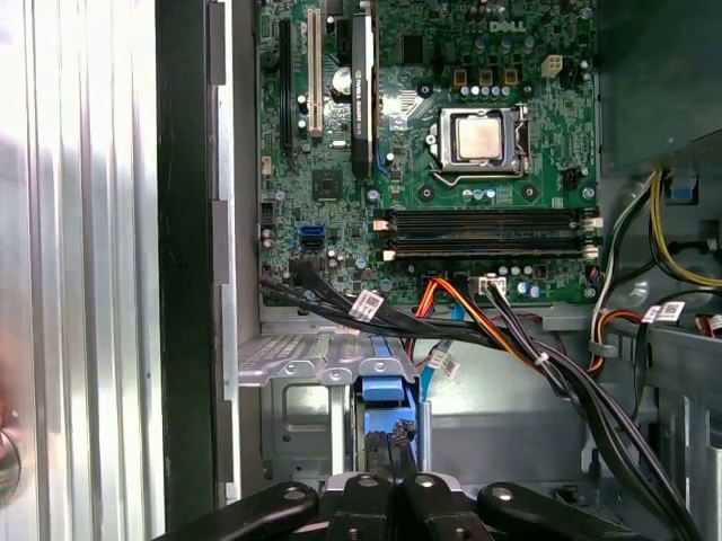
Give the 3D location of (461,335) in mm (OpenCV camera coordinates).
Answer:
(61, 36, 269)

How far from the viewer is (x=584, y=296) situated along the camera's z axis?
1.065 feet

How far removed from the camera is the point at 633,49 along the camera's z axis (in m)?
0.292

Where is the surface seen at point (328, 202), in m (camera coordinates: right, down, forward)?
(-0.023, -0.053, 0.320)

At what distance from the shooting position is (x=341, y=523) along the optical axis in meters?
0.089

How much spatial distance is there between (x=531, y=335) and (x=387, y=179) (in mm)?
159

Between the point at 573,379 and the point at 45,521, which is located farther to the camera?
the point at 45,521

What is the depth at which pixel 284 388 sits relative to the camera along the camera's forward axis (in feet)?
1.100

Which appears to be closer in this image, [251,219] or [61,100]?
[251,219]

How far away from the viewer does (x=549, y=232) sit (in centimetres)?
31.6

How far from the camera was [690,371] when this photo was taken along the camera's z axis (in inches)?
9.30

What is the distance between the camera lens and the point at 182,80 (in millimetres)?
163

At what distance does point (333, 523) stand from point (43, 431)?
0.351 meters

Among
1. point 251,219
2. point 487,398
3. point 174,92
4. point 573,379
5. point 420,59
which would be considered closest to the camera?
point 174,92

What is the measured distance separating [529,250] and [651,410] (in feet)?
0.496

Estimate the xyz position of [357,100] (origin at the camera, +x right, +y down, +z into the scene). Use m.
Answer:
(-0.002, -0.100, 0.254)

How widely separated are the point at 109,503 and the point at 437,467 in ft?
0.829

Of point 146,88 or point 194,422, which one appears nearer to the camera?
point 194,422

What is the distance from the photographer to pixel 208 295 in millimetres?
163

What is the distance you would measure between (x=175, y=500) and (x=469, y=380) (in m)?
0.234

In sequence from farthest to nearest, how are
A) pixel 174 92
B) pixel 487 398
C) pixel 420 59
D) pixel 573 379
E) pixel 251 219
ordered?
pixel 487 398, pixel 420 59, pixel 251 219, pixel 573 379, pixel 174 92

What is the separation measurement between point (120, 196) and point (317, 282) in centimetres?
18.2

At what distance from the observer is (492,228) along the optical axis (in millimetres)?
315
